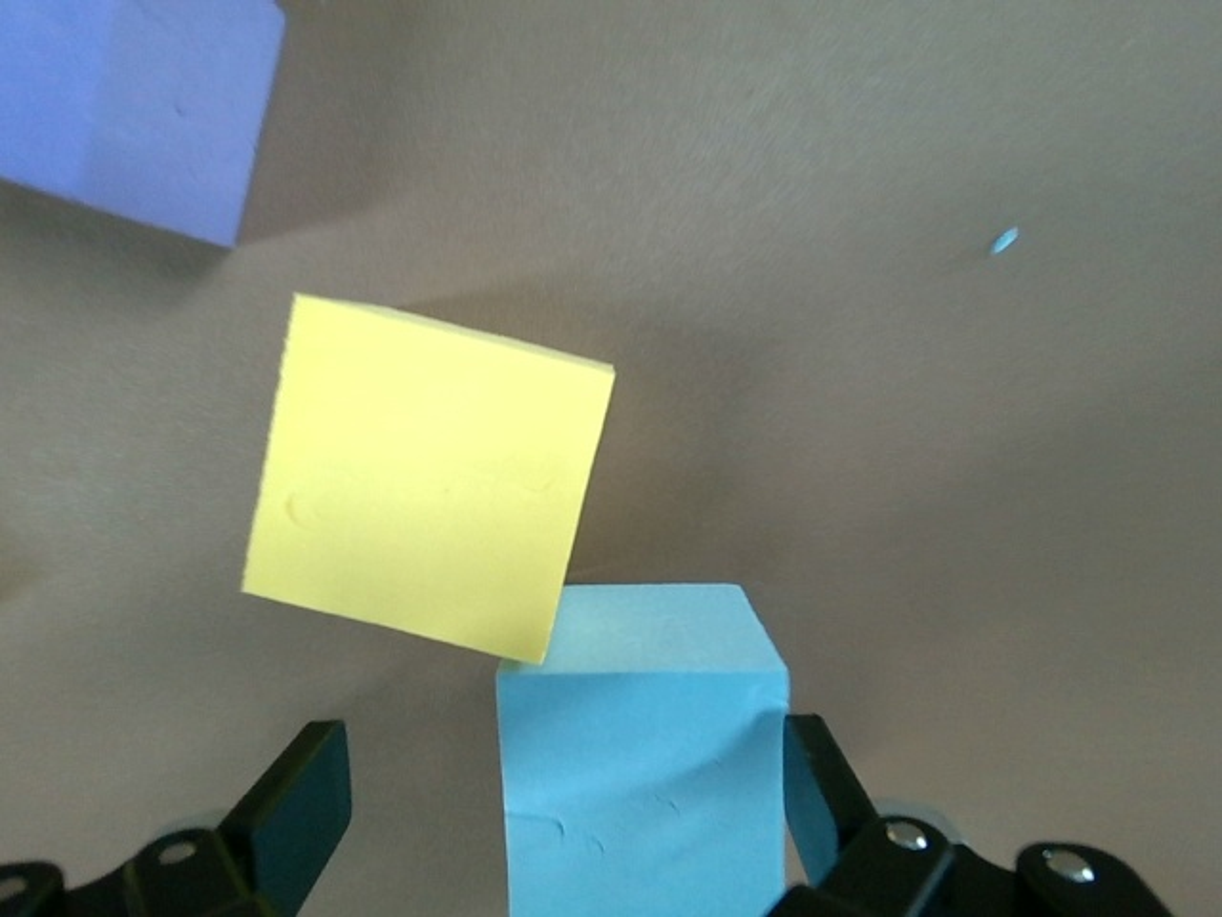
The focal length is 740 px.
Q1. If x increases rightward in the image, is the image x of the blue block at <642, 734> minus the image x of the pale yellow block at <430, 444> positive or negative?
A1. positive

Q2. If a pointer moved straight across the picture from left to right, would it pass the blue block at <642, 734> before the pale yellow block at <430, 444>?
A2. no

Q3. With y growing downward, would a filter keeping objects whose y is greater than the y of the pale yellow block at <430, 444> keep the blue block at <642, 734>?
A3. yes

